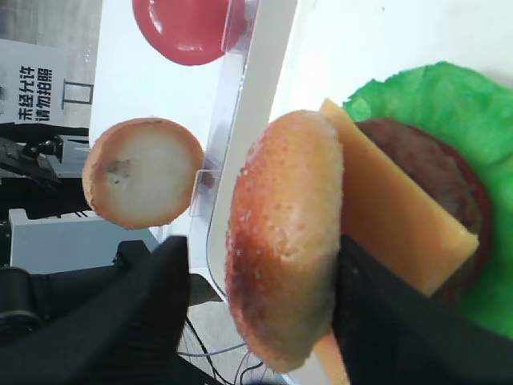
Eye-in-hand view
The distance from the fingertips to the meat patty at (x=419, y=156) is 6.6 cm.
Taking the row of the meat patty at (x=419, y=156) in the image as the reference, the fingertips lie below it.
